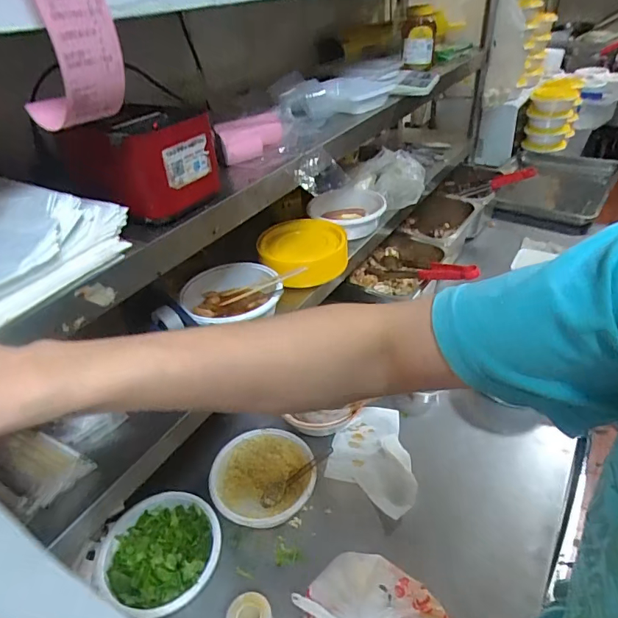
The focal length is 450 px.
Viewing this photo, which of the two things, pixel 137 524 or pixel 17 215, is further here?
pixel 137 524

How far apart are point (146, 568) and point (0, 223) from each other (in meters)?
0.486

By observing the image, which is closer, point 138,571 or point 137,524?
point 138,571

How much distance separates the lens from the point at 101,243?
46.1 centimetres

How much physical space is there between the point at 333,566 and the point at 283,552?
0.481 feet

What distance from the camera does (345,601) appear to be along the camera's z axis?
546mm

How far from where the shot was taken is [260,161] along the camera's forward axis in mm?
672

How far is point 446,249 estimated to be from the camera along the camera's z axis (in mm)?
1071

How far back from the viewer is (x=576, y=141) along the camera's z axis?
2084mm

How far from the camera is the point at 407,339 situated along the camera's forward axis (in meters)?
0.344

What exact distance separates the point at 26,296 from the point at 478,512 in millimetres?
685

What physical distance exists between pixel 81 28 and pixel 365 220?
64.6cm

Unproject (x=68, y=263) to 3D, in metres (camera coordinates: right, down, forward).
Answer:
(-0.229, -0.044, 0.429)

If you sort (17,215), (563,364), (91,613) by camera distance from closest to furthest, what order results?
(563,364) → (91,613) → (17,215)

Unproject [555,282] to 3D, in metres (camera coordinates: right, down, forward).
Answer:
(0.152, -0.016, 0.280)

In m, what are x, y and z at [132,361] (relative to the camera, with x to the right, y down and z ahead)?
(-0.109, 0.033, 0.280)

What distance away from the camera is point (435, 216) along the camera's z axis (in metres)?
1.312

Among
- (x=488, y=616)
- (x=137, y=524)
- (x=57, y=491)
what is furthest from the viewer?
(x=137, y=524)

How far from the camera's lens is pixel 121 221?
47.7 centimetres

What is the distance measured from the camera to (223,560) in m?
0.671

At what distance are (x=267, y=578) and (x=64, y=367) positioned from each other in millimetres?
549

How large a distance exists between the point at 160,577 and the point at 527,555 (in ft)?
1.717
